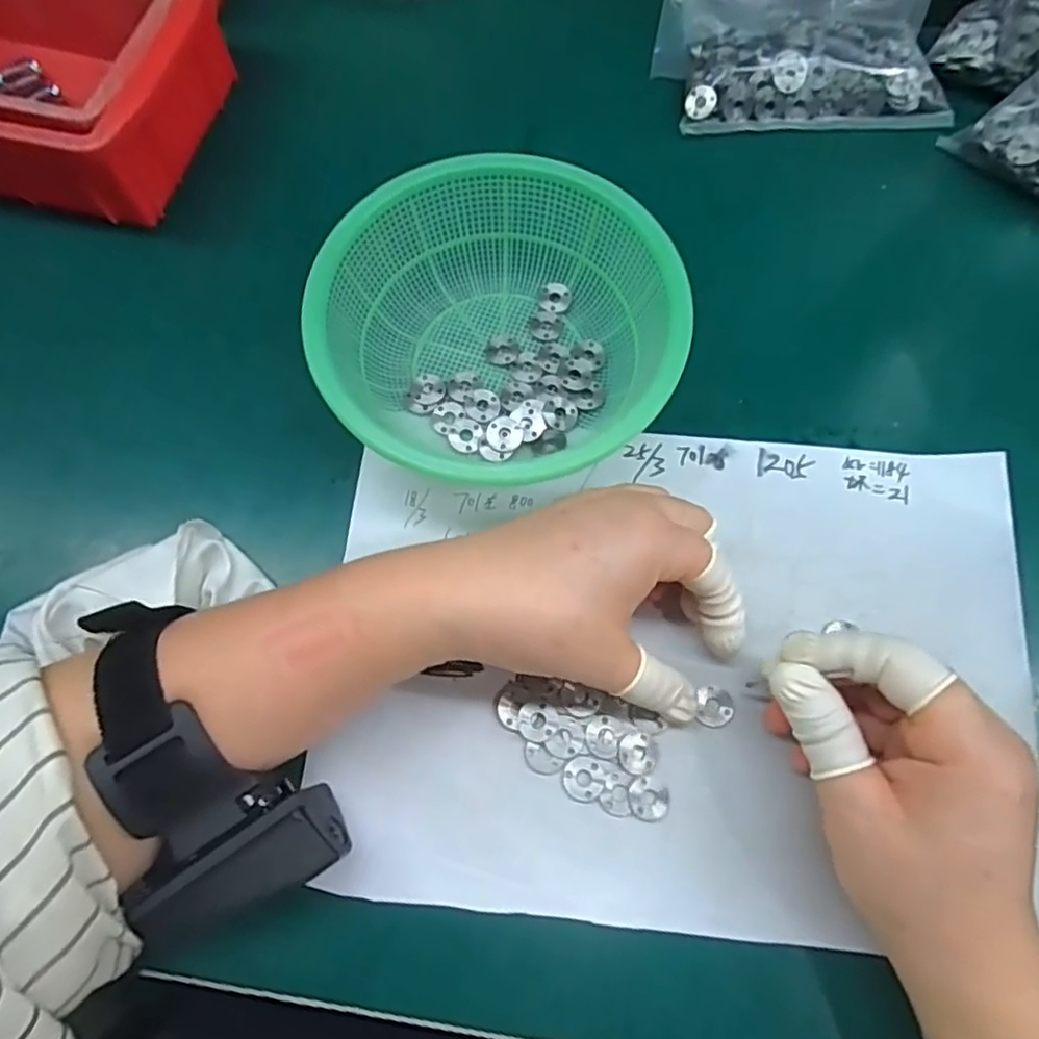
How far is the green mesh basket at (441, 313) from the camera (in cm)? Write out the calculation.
Edge pixels: (301, 318), (692, 318)
Real size: about 17.9 cm
Size in the image = 692 - 301 = 391 px
Focal length: about 680 px
Depth = focal length * real size / size in the image = 680 * 17.9 / 391 = 31.1 cm
